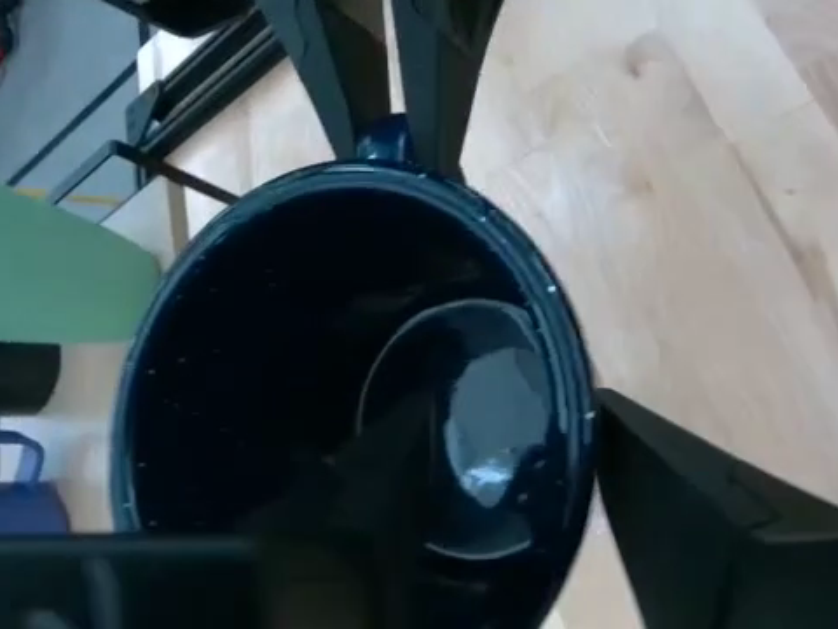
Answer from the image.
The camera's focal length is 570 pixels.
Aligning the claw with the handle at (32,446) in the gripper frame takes 10.3 inches to the left and 4.9 inches down.
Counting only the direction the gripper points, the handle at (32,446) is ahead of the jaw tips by 7.2 inches.
